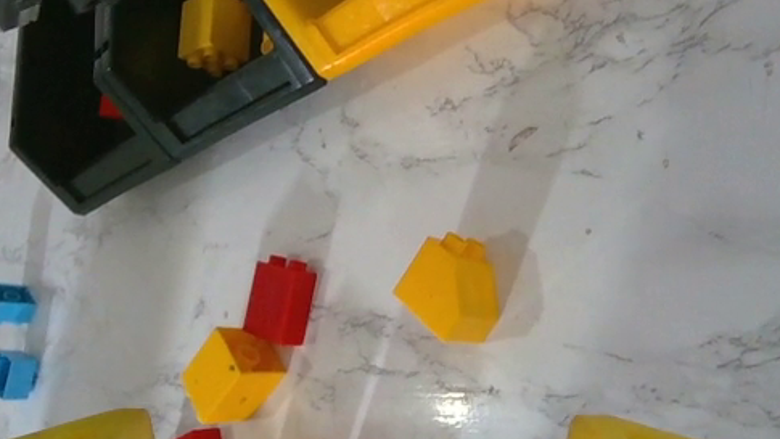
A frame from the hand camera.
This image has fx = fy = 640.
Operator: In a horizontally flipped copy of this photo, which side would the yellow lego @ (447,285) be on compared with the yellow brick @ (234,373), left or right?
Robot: Left
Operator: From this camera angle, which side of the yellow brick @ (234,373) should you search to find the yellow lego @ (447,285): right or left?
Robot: Right
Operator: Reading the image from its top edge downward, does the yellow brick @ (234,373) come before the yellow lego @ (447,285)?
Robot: No
